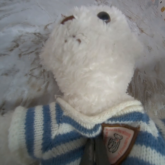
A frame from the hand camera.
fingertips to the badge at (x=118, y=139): 2.7 centimeters
